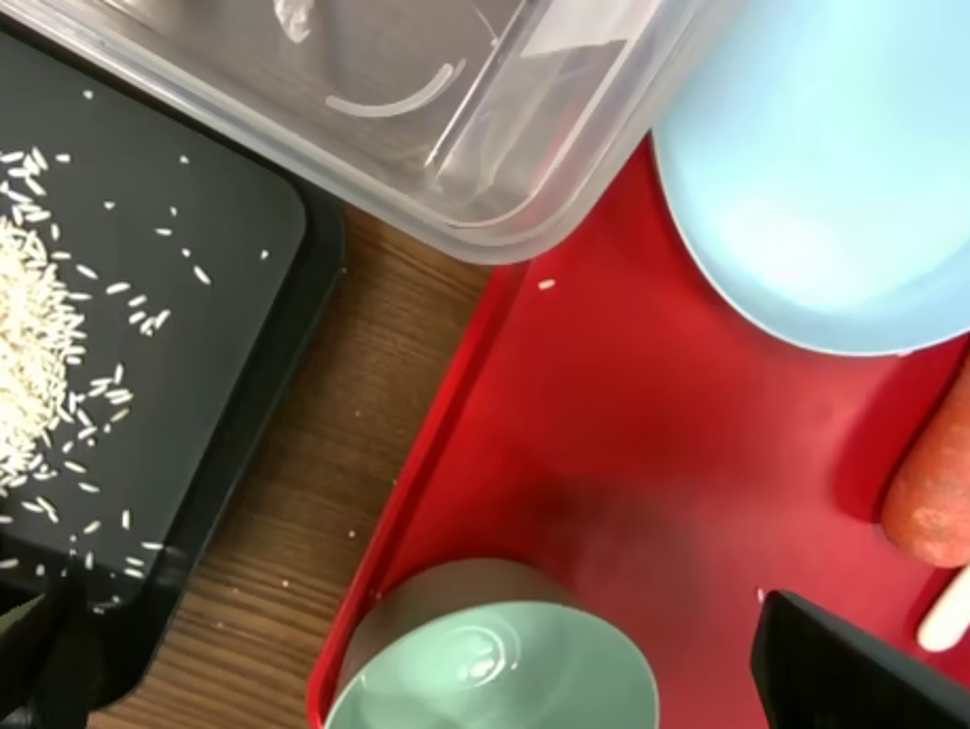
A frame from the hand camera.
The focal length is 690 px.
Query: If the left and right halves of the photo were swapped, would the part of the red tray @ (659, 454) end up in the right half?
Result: No.
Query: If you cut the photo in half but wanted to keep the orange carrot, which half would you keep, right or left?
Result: Right.
